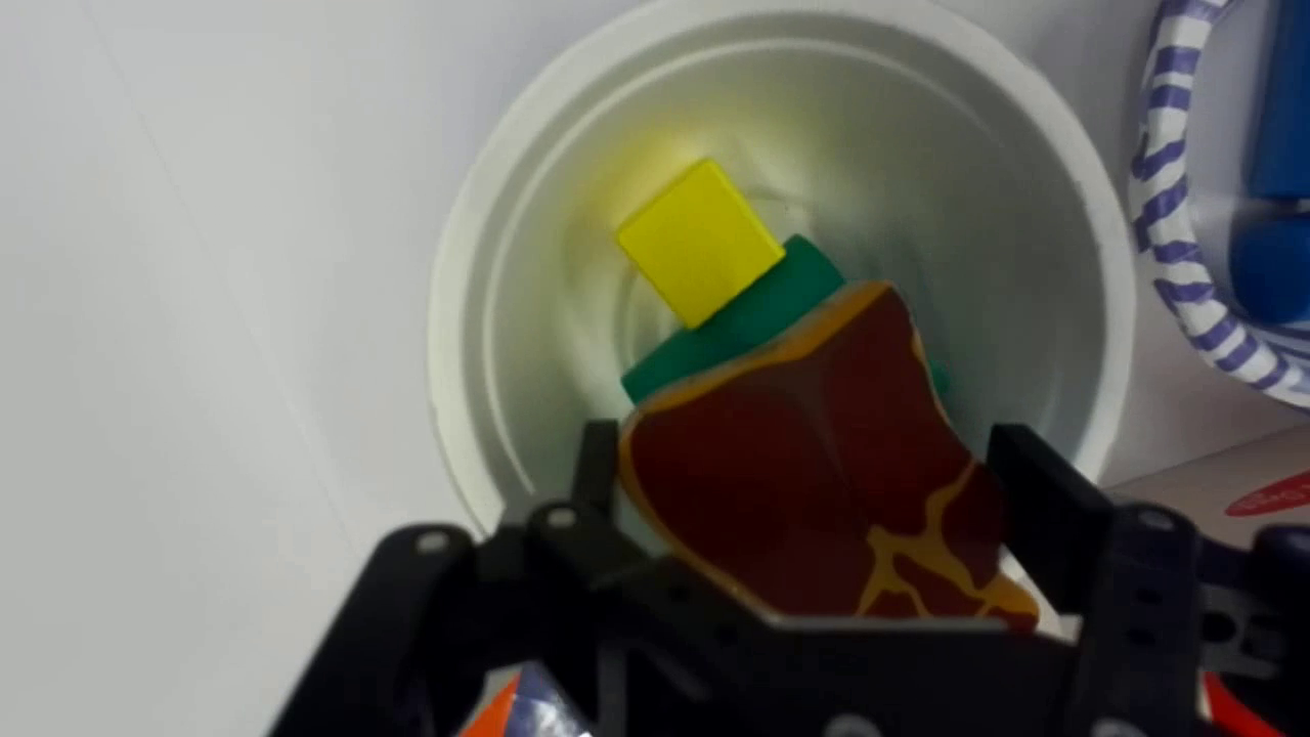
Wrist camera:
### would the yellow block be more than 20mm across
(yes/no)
yes

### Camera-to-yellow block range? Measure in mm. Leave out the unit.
189

